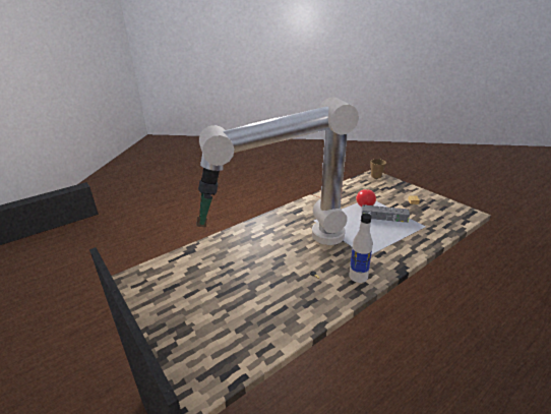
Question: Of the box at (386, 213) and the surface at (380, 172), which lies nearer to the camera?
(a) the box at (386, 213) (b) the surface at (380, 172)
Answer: a

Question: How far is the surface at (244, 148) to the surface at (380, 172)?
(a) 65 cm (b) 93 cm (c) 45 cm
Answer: b

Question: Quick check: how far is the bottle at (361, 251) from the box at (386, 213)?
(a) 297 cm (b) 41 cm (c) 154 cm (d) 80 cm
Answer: b

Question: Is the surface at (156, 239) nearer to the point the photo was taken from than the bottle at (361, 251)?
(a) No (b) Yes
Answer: a

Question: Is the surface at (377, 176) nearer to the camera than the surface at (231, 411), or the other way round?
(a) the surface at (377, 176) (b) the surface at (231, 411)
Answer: b

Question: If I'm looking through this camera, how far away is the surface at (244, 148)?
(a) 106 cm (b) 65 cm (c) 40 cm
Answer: a

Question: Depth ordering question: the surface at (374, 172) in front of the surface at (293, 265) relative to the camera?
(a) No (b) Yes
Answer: a

